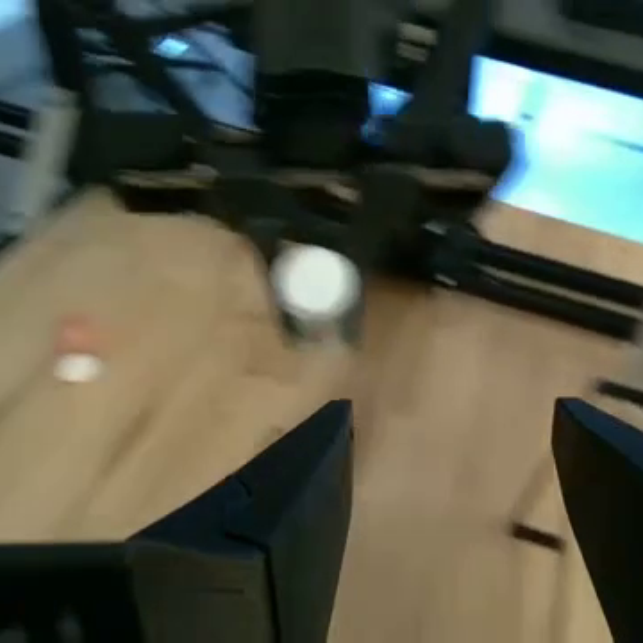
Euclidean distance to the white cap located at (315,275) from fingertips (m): 0.105
